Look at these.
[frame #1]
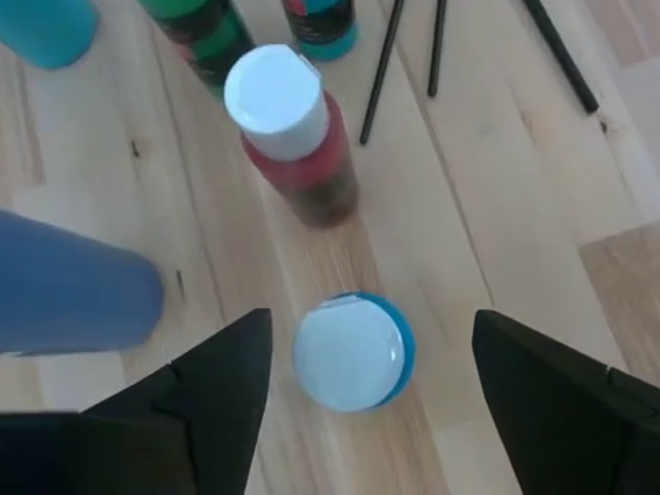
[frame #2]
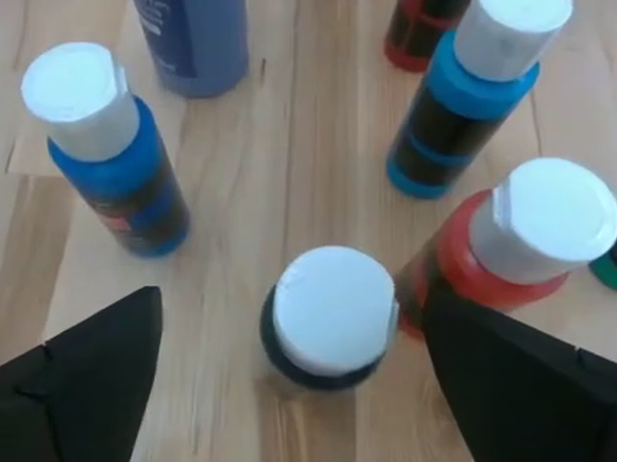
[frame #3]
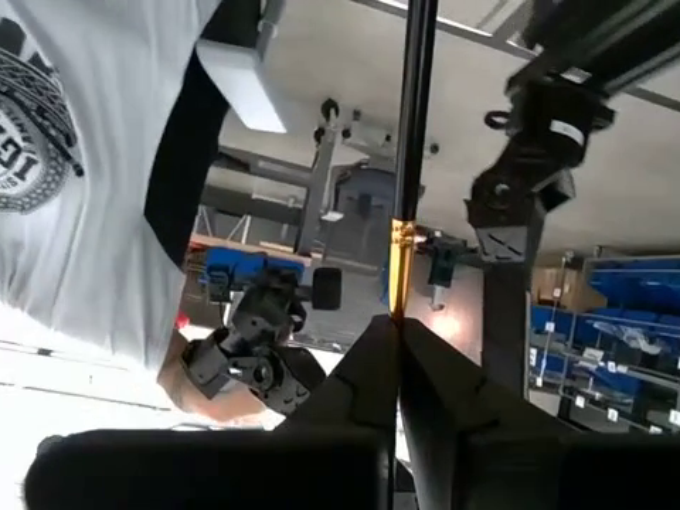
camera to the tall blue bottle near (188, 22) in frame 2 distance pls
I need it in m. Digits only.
0.187
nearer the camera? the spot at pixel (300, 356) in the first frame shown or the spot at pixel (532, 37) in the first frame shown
spot at pixel (300, 356) in the first frame shown
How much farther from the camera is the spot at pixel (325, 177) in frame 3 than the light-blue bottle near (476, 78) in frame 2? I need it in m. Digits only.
2.576
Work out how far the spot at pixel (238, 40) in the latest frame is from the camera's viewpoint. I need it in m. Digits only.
0.705
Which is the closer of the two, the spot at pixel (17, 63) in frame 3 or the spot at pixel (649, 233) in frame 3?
spot at pixel (17, 63) in frame 3
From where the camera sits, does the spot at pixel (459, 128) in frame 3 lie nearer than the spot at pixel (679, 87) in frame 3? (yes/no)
No.
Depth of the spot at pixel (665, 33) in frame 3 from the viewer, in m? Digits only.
0.300
